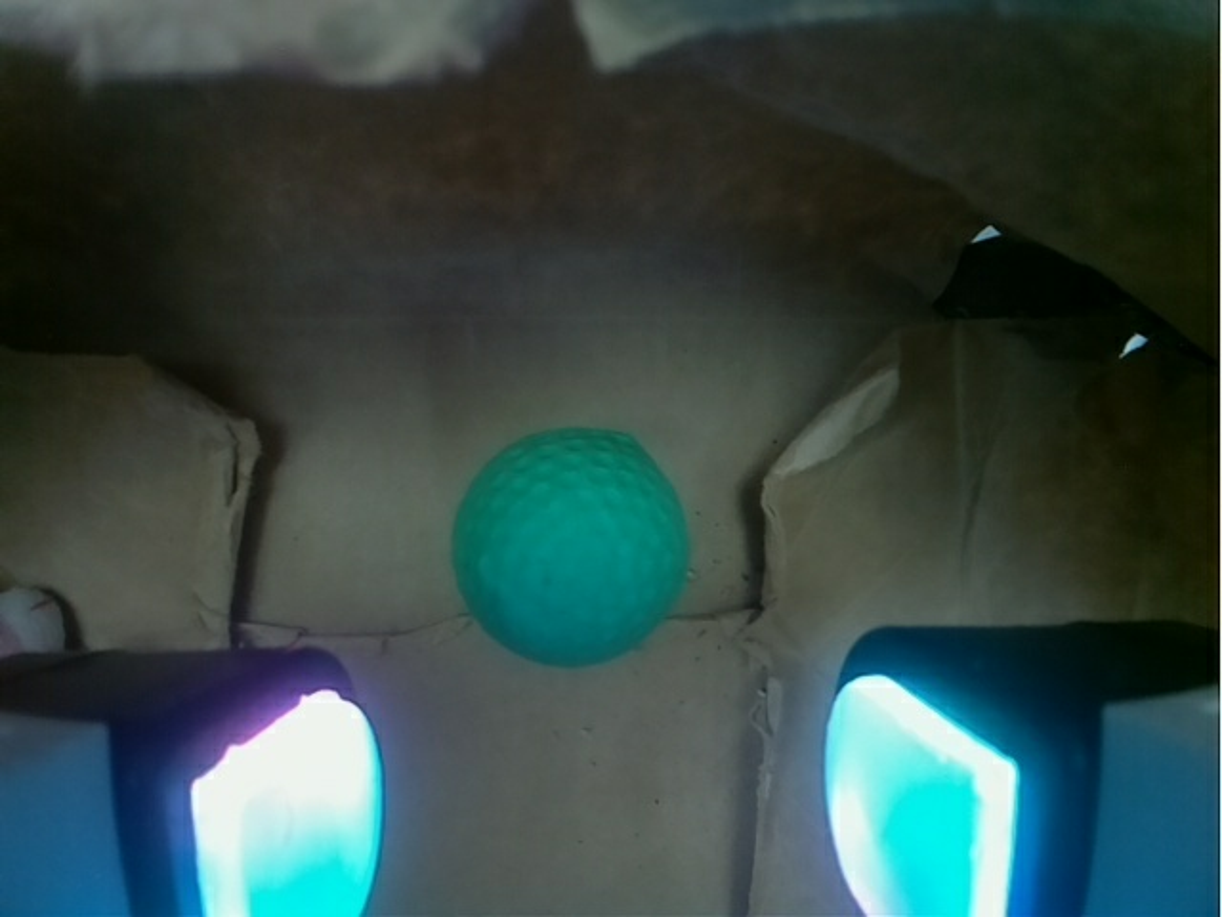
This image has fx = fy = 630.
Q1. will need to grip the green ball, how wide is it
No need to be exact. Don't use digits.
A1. thirty-eight millimetres

